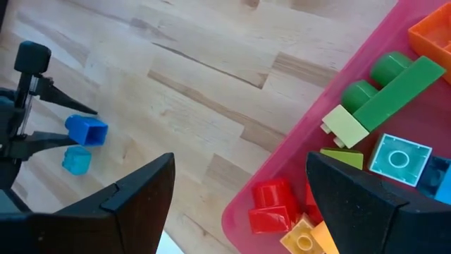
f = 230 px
(1) As seen in the photo, which lies farther from the camera: the long green brick at [391, 84] or the pink rectangular tray?
Solution: pink rectangular tray
(2) i need the depth for the red brick at [271, 204]
Report lengths in m. Number only.
Solution: 0.186
(3) What would you say the width of the long green brick at [391, 84] is? Report lengths in m. Number only.
Solution: 0.019
